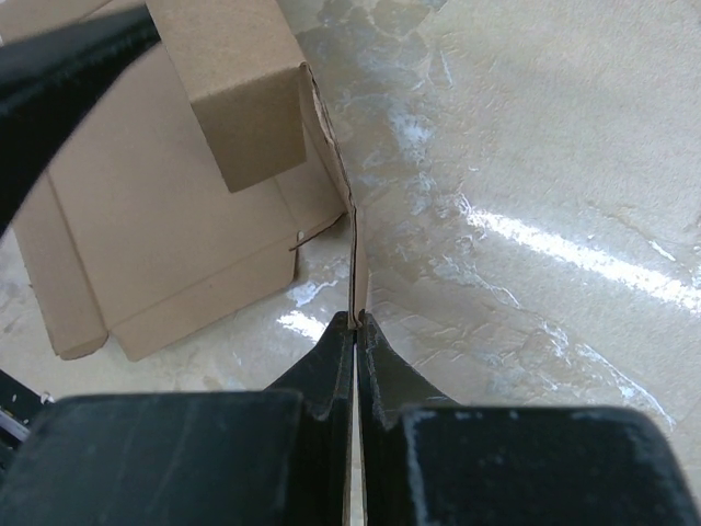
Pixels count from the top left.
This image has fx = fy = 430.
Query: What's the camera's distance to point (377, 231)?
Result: ~22.7 centimetres
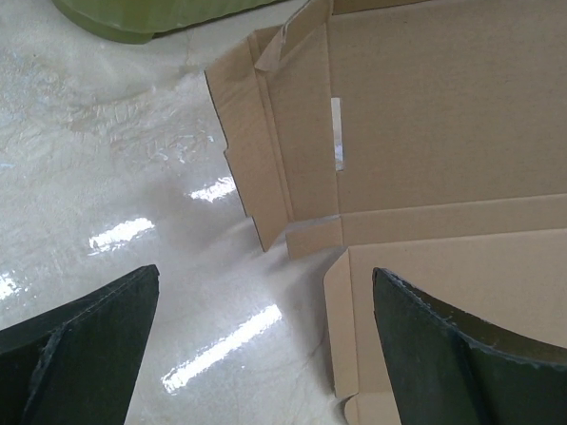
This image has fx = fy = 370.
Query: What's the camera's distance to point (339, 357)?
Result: ~29.3 centimetres
